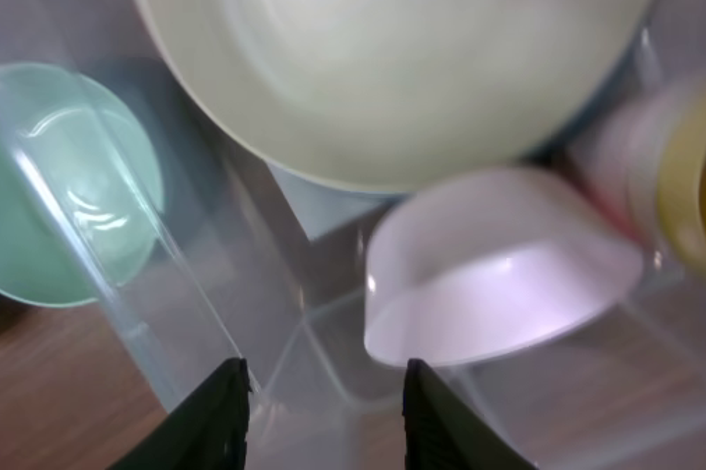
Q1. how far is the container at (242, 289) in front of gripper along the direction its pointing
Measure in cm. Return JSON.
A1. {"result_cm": 15.7}

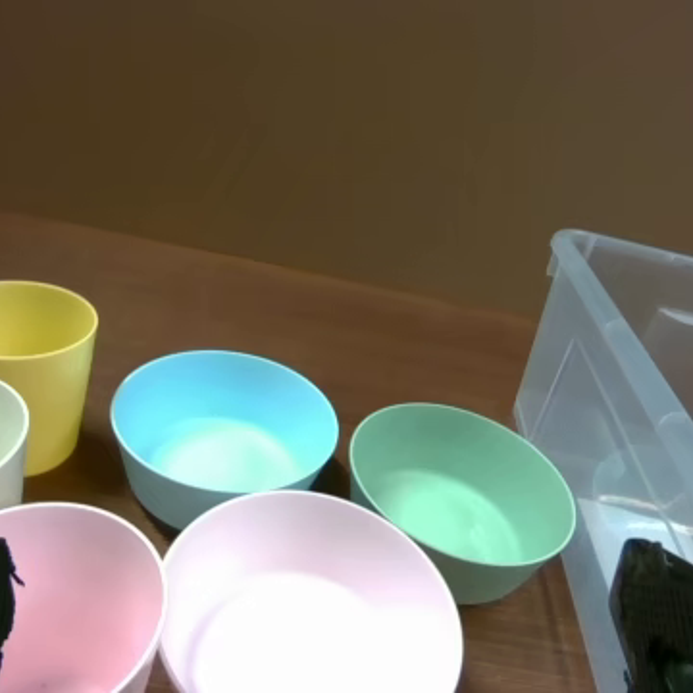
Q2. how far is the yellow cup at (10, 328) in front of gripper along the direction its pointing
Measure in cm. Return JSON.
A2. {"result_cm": 23.4}

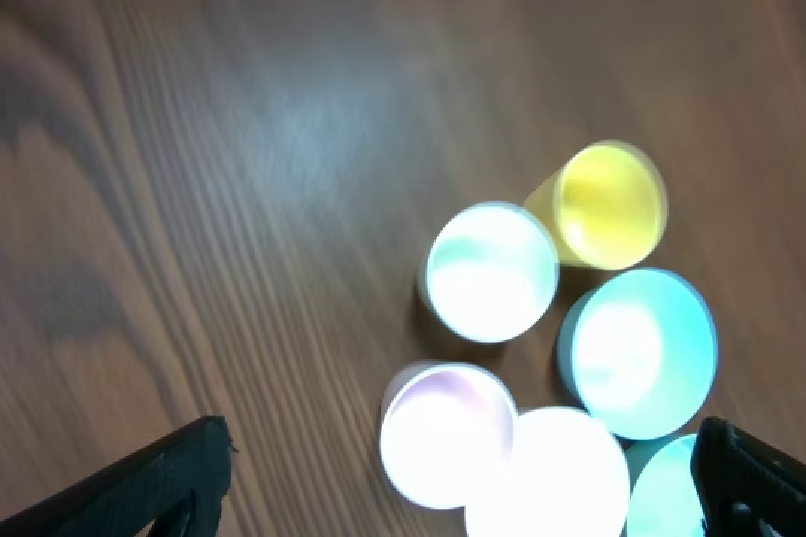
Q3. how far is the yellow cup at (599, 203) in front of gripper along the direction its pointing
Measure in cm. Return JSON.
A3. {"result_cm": 26.0}

